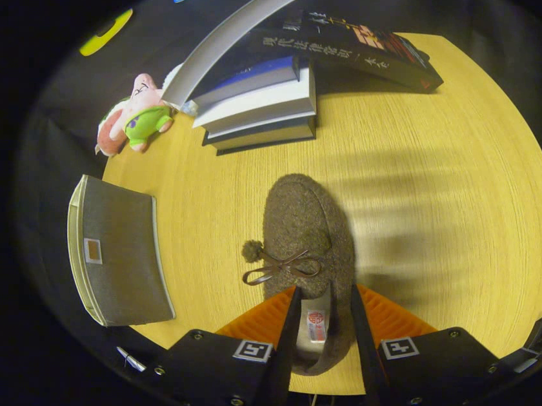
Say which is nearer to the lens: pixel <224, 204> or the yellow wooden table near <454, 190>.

the yellow wooden table near <454, 190>

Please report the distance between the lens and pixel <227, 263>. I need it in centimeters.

approximately 28.1 cm

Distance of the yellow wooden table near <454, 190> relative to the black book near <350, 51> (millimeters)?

approximately 215 mm

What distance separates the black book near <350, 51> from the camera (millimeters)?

approximately 166 mm

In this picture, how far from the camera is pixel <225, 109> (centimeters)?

approximately 25.4 cm

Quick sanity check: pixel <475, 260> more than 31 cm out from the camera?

no

